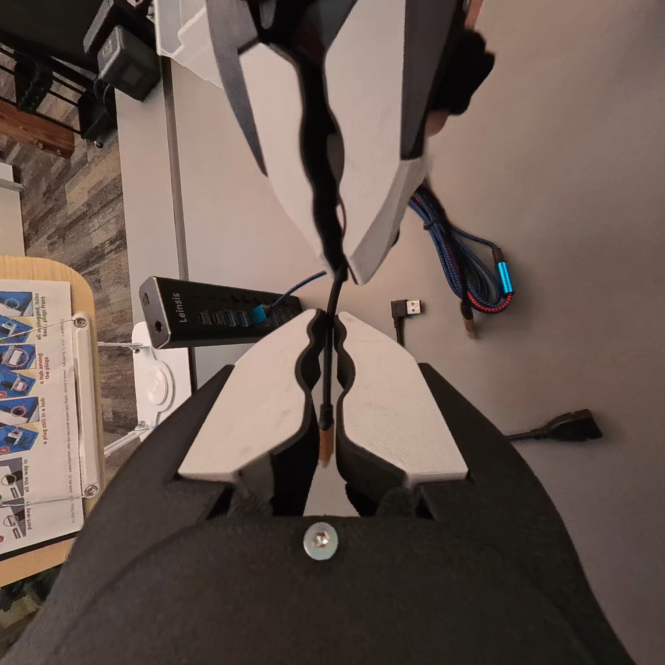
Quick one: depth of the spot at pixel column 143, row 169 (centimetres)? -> 52 cm
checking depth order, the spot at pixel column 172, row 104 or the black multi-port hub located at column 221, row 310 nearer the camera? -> The black multi-port hub located at column 221, row 310
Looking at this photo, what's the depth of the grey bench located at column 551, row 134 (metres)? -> 0.22 m
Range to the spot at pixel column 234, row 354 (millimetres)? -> 409 mm
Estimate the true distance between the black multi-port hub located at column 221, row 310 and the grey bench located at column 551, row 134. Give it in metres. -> 0.29 m
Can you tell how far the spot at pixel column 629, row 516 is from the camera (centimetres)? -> 21 cm
